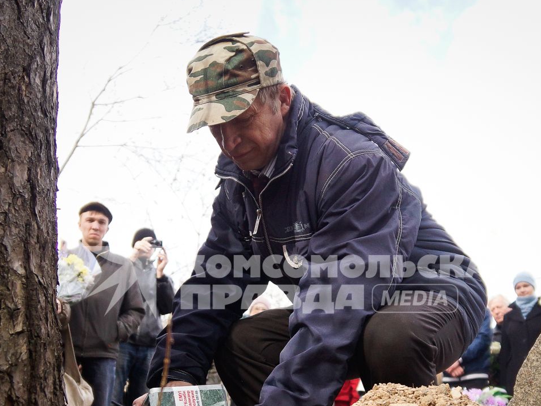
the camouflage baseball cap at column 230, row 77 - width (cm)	18
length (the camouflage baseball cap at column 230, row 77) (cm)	26
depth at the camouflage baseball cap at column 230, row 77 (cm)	175
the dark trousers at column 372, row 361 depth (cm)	166
